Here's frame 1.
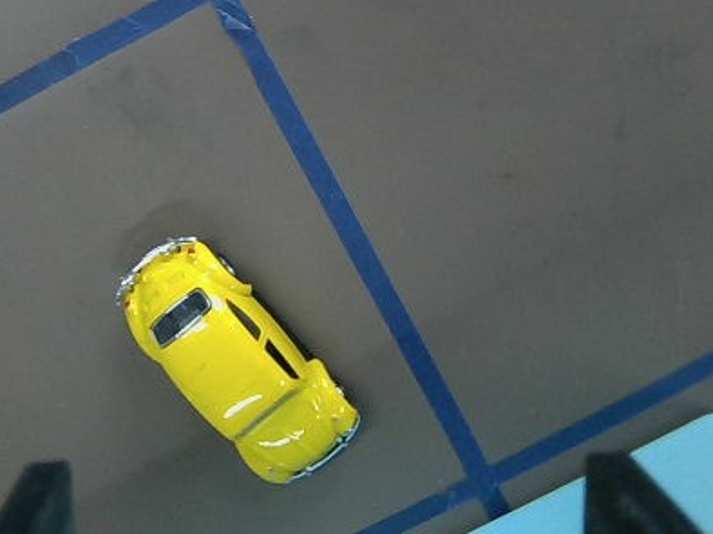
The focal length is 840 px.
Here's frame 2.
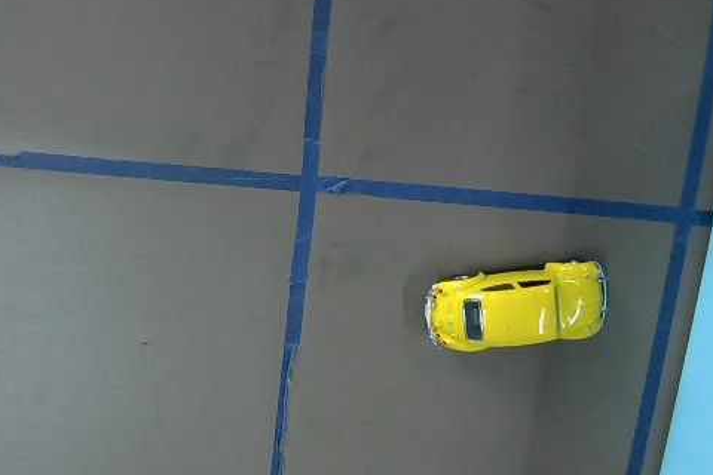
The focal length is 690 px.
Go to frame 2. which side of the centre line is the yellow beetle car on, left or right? right
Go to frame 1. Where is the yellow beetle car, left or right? left
